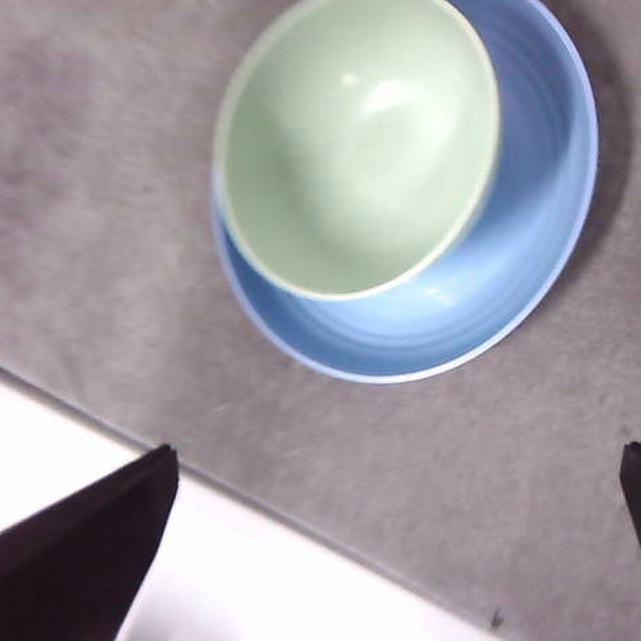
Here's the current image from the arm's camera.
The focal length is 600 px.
### How do I reposition the tool tip sideways and up or down so it's aimed at the green bowl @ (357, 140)? Answer in a sentence.
In the wrist camera view, aligning the jaws with the green bowl takes a move of 22 mm to the left and 45 mm up.

### In gripper-forward terms, how far away is the green bowl from the tips? Answer in a sentence.
Projected onto the approach axis, the distance from the fingertips to the green bowl comes to 224 mm.

### how far ahead along the gripper direction is the blue plate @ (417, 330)
Answer in a sentence.
The blue plate lies ahead of the gripper tips, along the gripper axis, by 167 mm.

### Q: lateral offset of the blue plate from the end effector's fingertips. Answer in a sentence.
The left-right offset of the blue plate with respect to the end effector is 8 mm to the right.

